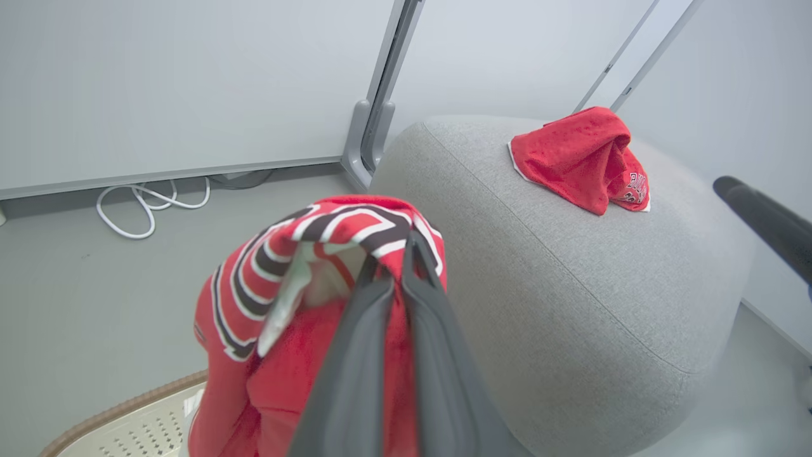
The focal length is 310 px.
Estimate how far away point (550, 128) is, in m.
0.42
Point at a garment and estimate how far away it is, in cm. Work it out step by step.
Location: (573, 157)
Endpoints: (561, 119), (596, 214)
Size in pixels = sqrt((596 - 561)^2 + (214 - 119)^2) = 101 px
True size ≈ 13.5 cm
Depth = focal length * true size / size in pixels = 310 * 13.5 / 101 = 41.4 cm
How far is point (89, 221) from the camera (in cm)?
53.5
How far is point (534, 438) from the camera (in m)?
0.38
